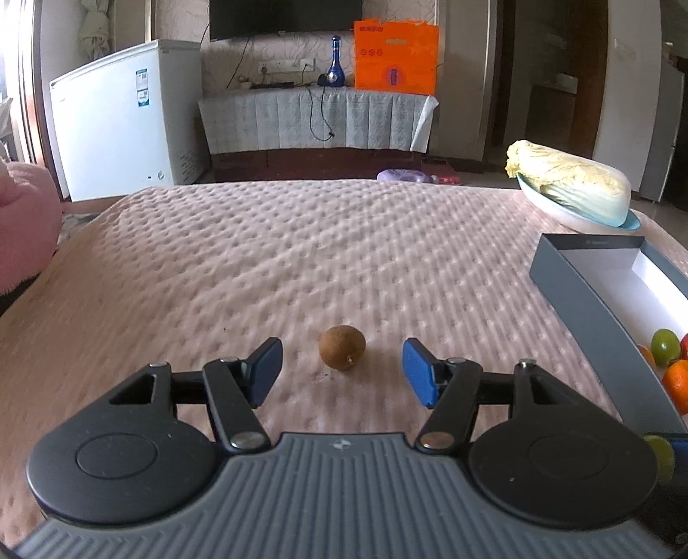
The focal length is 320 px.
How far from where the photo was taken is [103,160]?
130.8 centimetres

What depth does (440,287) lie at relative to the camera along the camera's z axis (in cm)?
23.5

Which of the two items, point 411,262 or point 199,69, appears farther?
point 199,69

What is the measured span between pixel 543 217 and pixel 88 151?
1979 millimetres

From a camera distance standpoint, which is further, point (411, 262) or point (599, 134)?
point (599, 134)

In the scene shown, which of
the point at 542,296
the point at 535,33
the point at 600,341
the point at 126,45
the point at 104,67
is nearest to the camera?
the point at 600,341

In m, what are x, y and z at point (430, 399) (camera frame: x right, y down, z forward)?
(0.031, 0.047, 0.106)

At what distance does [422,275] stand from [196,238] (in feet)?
0.694

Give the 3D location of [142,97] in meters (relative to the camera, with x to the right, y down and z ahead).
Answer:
(-0.969, -0.827, 1.154)

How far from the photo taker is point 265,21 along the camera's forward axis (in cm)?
142.0

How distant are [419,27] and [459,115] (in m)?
0.744

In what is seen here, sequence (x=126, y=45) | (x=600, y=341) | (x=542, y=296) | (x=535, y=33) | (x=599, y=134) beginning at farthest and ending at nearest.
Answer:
(x=535, y=33) > (x=599, y=134) > (x=126, y=45) > (x=542, y=296) > (x=600, y=341)

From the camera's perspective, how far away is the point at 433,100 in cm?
137.2

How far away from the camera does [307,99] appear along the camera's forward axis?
4.638 feet

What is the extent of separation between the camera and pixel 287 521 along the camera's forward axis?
0.121 ft

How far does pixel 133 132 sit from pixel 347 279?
161.4 cm

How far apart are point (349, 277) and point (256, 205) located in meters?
0.167

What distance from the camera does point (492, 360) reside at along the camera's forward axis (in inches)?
6.97

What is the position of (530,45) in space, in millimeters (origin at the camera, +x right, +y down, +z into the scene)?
(1921, -2296, 2259)

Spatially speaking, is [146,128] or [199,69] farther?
[199,69]

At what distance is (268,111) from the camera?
1.448 meters

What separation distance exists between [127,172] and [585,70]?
322.8cm

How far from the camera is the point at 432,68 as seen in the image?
4.217 ft
